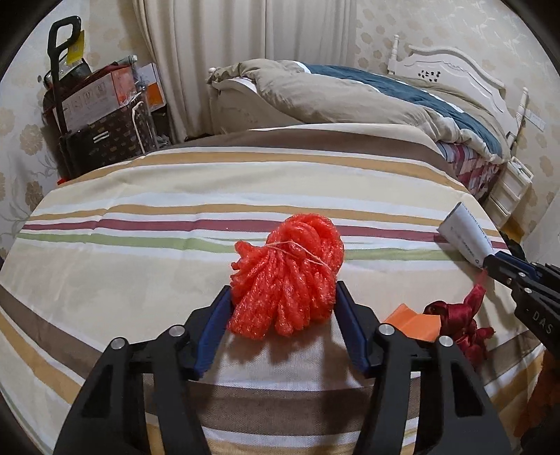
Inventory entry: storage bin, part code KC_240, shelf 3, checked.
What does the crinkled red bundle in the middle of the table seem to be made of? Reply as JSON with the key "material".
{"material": "plastic"}
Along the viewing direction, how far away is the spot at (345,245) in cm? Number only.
16.2
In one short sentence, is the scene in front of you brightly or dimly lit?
The scene is brightly lit.
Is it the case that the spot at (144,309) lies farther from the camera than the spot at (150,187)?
No
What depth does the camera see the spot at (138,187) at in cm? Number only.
20.9
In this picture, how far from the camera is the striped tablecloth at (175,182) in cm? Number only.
21.1
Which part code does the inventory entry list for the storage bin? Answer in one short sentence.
The part code listed is KC_240.
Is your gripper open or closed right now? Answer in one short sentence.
My gripper is open.
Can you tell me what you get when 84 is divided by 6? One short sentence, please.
84 divided by 6 is 14.
